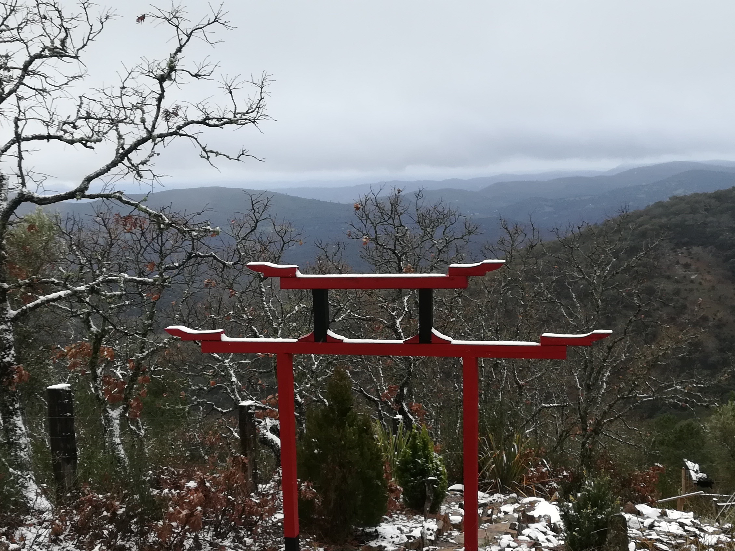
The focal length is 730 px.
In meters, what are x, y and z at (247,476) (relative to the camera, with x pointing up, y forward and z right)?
(-2.19, 7.68, -1.31)

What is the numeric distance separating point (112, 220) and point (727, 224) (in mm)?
52868

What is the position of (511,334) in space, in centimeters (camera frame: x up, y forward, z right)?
(-165, 1996, 387)

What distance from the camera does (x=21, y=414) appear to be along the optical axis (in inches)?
295

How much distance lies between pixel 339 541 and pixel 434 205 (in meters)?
11.3

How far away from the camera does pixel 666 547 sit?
21.1 ft

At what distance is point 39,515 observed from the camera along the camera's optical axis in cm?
659

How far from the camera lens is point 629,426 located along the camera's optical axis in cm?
1858

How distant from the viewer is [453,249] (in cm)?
1835

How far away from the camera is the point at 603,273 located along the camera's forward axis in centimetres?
1622

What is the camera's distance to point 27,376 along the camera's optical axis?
722 cm

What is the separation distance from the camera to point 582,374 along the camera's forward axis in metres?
17.5

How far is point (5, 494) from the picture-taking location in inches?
261

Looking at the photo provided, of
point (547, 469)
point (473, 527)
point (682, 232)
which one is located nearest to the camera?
point (473, 527)

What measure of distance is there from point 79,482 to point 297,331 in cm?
897

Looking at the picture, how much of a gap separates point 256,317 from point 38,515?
30.5ft

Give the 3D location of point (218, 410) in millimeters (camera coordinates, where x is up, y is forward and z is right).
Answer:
(-2261, 11873, -2503)

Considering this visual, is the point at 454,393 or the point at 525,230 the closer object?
the point at 454,393

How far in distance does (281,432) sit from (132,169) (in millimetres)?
3675

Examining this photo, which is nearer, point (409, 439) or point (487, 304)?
point (409, 439)

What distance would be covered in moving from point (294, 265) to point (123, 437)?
22.5 feet

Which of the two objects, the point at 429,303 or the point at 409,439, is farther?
the point at 409,439

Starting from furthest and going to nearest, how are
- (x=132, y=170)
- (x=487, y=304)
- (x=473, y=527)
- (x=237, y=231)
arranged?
(x=487, y=304) → (x=237, y=231) → (x=132, y=170) → (x=473, y=527)
